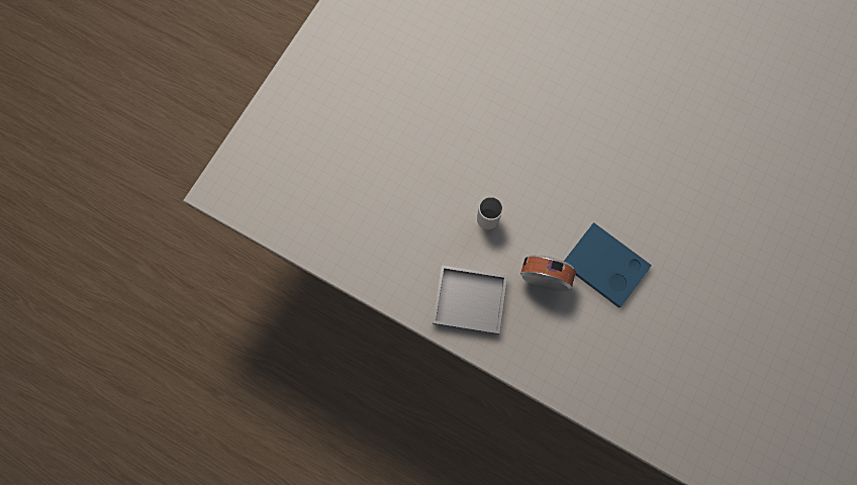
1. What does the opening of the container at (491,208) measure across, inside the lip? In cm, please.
3.7 centimeters
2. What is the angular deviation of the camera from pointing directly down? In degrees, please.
14 deg
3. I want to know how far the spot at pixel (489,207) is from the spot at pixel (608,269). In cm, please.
22.6 centimeters
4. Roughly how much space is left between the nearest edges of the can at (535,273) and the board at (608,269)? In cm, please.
1.2 centimeters
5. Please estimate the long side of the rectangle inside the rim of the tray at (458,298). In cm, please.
10.2 centimeters
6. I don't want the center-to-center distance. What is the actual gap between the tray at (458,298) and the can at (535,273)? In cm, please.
2.3 centimeters
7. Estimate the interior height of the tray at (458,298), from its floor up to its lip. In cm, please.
1.5 centimeters
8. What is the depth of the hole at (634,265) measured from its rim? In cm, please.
0.4 centimeters
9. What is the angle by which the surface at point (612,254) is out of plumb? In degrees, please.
90 deg
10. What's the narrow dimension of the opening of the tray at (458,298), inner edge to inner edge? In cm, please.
8.9 centimeters
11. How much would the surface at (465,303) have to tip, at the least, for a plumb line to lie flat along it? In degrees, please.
90 deg
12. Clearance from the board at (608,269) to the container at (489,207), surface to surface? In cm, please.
12.8 centimeters
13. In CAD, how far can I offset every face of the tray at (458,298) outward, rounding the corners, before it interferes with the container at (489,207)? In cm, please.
7.8 centimeters
